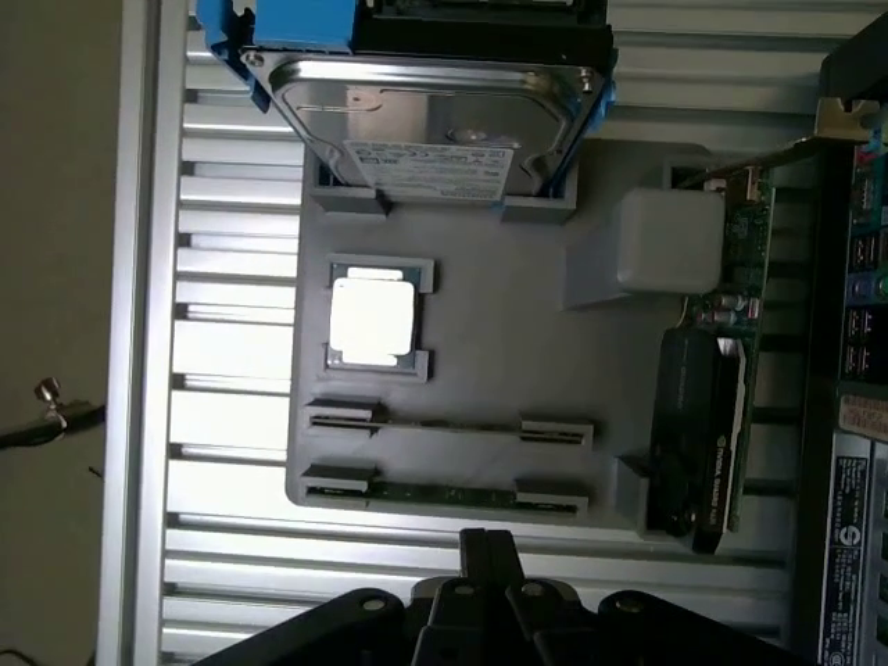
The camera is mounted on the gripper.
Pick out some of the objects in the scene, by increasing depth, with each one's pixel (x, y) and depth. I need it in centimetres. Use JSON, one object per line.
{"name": "silver hard drive", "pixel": [400, 128], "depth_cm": 18.1}
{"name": "gray plastic tray", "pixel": [502, 344], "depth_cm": 29.2}

